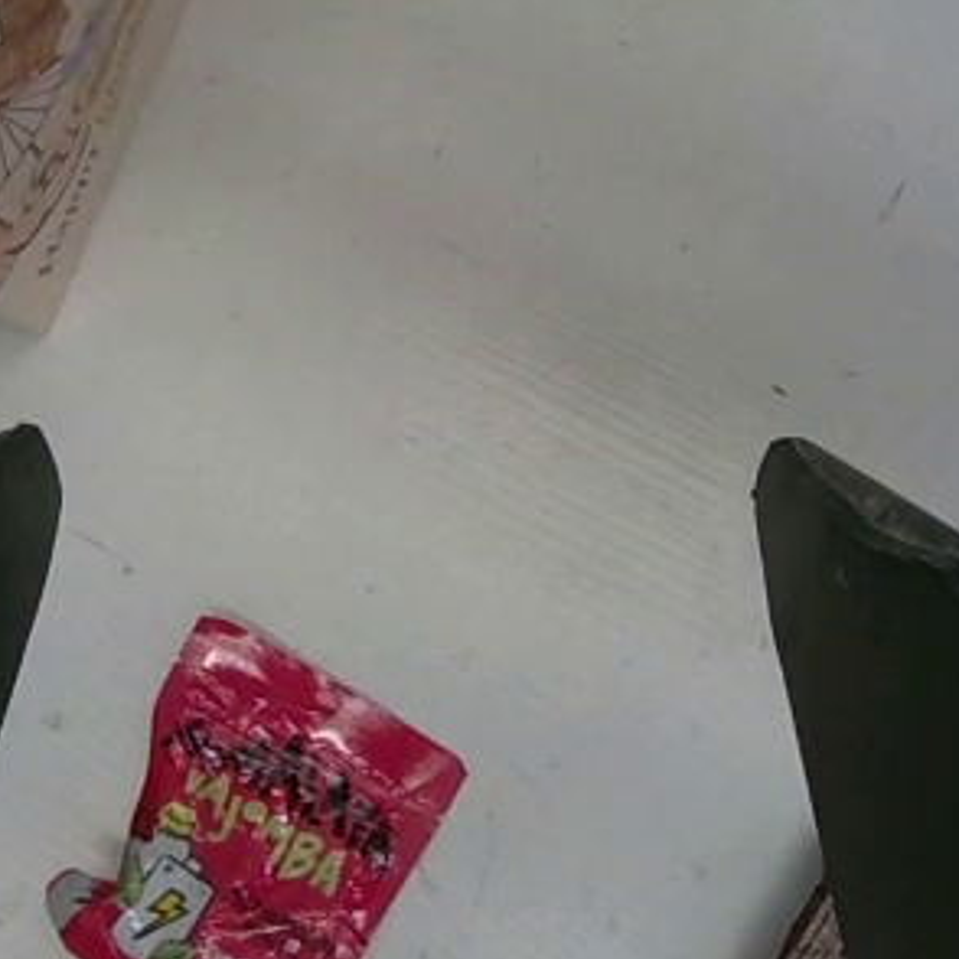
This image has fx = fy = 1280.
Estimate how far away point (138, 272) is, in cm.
40.1
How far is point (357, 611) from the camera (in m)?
0.375
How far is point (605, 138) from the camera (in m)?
0.402
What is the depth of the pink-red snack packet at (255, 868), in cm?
35.9
